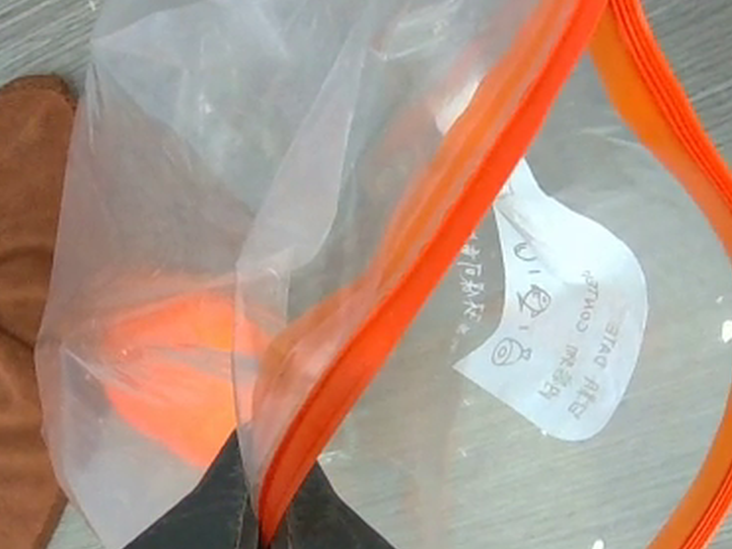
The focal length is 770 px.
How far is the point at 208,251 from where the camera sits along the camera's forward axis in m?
0.33

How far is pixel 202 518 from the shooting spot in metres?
0.09

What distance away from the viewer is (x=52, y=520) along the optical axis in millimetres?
354

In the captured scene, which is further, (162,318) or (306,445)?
(162,318)

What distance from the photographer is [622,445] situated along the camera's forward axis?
13.09 inches

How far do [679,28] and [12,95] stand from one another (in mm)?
274

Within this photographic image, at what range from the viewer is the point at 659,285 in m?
0.33

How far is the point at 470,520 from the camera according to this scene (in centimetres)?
34.0

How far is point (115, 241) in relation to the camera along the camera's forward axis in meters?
0.34

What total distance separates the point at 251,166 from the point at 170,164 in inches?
1.43

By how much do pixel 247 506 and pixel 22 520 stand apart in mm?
311

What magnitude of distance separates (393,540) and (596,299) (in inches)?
5.37

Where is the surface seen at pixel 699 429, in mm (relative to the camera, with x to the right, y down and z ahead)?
(136, 64, 329)

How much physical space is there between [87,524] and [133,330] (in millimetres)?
101

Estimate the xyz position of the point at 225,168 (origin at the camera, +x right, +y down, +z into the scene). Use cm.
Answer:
(-6.0, -4.5, 33.0)

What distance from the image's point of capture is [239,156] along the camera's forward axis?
1.080 ft

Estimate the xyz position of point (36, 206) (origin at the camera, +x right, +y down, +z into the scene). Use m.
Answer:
(-0.148, -0.031, 0.339)

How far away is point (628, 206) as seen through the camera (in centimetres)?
32.2

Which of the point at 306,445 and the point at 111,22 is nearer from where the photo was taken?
the point at 306,445

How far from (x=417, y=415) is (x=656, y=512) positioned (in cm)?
10.8
